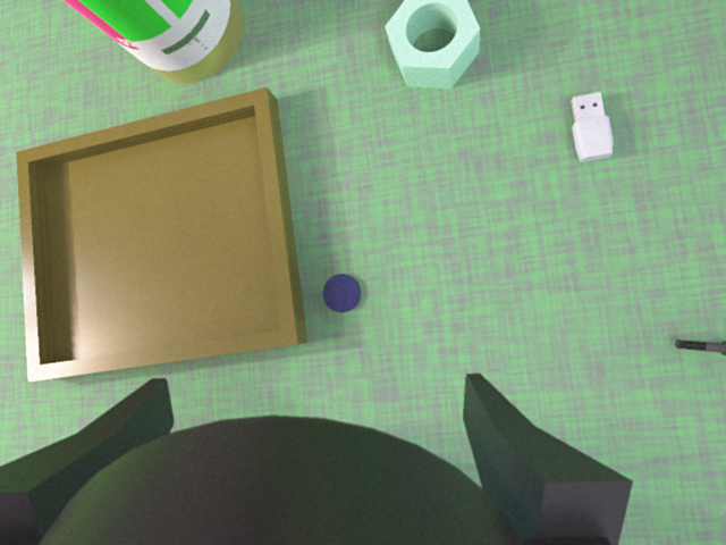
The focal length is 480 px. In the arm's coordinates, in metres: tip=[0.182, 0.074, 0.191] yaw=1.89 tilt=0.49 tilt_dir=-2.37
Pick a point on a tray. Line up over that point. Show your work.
Tray: at (159, 241)
Spot straight below the gripper: (376, 366)
Offset right in the image ≈ -0.121 m
Offset up in the image ≈ 0.067 m
Image right, in the arm's axes = (cos(yaw), sin(yaw)) = (cos(1.89), sin(1.89)) = (-0.314, 0.949)
Image up, in the arm's axes = (-sin(yaw), cos(yaw)) = (-0.949, -0.314)
Move = offset right · image right + offset up · image up = -0.121 · (-0.314, 0.949) + 0.067 · (-0.949, -0.314) = (-0.026, -0.136) m
Target = tip + move = (0.182, 0.074) + (-0.026, -0.136) = (0.156, -0.062) m
Length of the move = √((-0.026)² + (-0.136)²) = 0.138 m
Lined up to begin with (within 0.02 m)? 0.138 ≥ 0.02, so no
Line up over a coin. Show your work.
Coin: at (342, 293)
Spot straight below the gripper: (376, 366)
Offset right in the image ≈ -0.017 m
Offset up in the image ≈ 0.036 m
Image right, in the arm's axes = (cos(yaw), sin(yaw)) = (cos(1.89), sin(1.89)) = (-0.314, 0.949)
Image up, in the arm's axes = (-sin(yaw), cos(yaw)) = (-0.949, -0.314)
Move = offset right · image right + offset up · image up = -0.017 · (-0.314, 0.949) + 0.036 · (-0.949, -0.314) = (-0.029, -0.027) m
Target = tip + move = (0.182, 0.074) + (-0.029, -0.027) = (0.153, 0.047) m
Length of the move = √((-0.029)² + (-0.027)²) = 0.040 m
Lined up to begin with (within 0.02 m)? 0.040 ≥ 0.02, so no
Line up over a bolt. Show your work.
Bolt: at (701, 345)
Spot straight below the gripper: (376, 366)
Offset right in the image ≈ 0.140 m
Offset up in the image ≈ 0.010 m
Image right, in the arm's axes = (cos(yaw), sin(yaw)) = (cos(1.89), sin(1.89)) = (-0.314, 0.949)
Image up, in the arm's axes = (-sin(yaw), cos(yaw)) = (-0.949, -0.314)
Move = offset right · image right + offset up · image up = 0.140 · (-0.314, 0.949) + 0.010 · (-0.949, -0.314) = (-0.053, 0.130) m
Target = tip + move = (0.182, 0.074) + (-0.053, 0.130) = (0.129, 0.204) m
Length of the move = √((-0.053)² + 0.130²) = 0.140 m
Lined up to begin with (within 0.02 m)? 0.140 ≥ 0.02, so no
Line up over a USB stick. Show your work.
USB stick: at (591, 127)
Spot straight below the gripper: (376, 366)
Offset right in the image ≈ 0.102 m
Offset up in the image ≈ 0.107 m
Image right, in the arm's axes = (cos(yaw), sin(yaw)) = (cos(1.89), sin(1.89)) = (-0.314, 0.949)
Image up, in the arm's axes = (-sin(yaw), cos(yaw)) = (-0.949, -0.314)
Move = offset right · image right + offset up · image up = 0.102 · (-0.314, 0.949) + 0.107 · (-0.949, -0.314) = (-0.134, 0.063) m
Target = tip + move = (0.182, 0.074) + (-0.134, 0.063) = (0.048, 0.137) m
Length of the move = √((-0.134)² + 0.063²) = 0.148 m
Lined up to begin with (within 0.02 m)? 0.148 ≥ 0.02, so no
